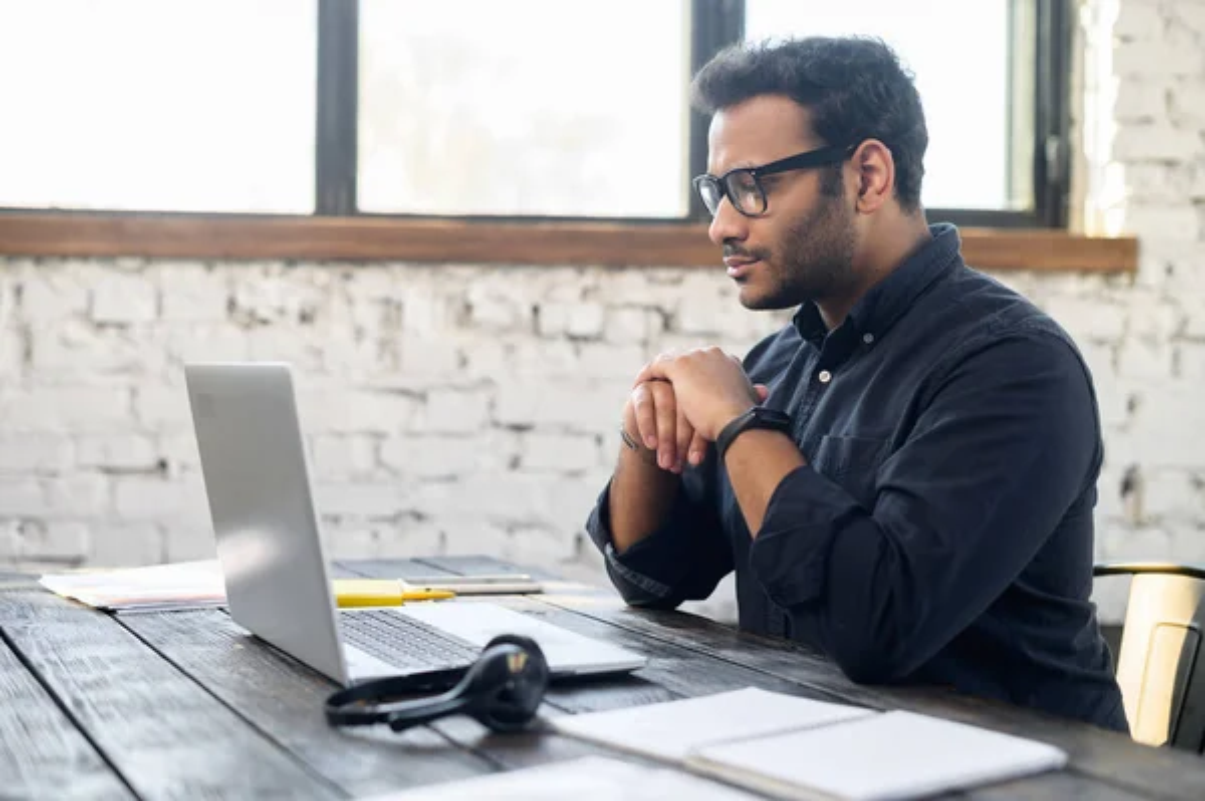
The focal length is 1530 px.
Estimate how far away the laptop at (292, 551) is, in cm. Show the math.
Edges: (187, 366), (564, 673)
Physical size across the view: about 41.1 cm
Apparent size = sqrt((564 - 187)^2 + (673 - 366)^2) = 486 px
Distance = focal length * physical size / apparent size = 1530 * 41.1 / 486 = 129.4 cm
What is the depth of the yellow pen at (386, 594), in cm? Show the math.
Edges: (332, 593), (455, 593)
Physical size across the view: about 14.0 cm
Apparent size = 455 - 332 = 123 px
Distance = focal length * physical size / apparent size = 1530 * 14.0 / 123 = 174.1 cm
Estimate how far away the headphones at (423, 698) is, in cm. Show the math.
Edges: (330, 694), (543, 697)
Physical size across the view: about 14.8 cm
Apparent size = sqrt((543 - 330)^2 + (697 - 694)^2) = 213 px
Distance = focal length * physical size / apparent size = 1530 * 14.8 / 213 = 106.3 cm
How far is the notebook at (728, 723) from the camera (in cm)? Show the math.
Edges: (550, 723), (870, 711)
Physical size across the view: about 22.5 cm
Apparent size = sqrt((870 - 550)^2 + (723 - 711)^2) = 320 px
Distance = focal length * physical size / apparent size = 1530 * 22.5 / 320 = 107.6 cm
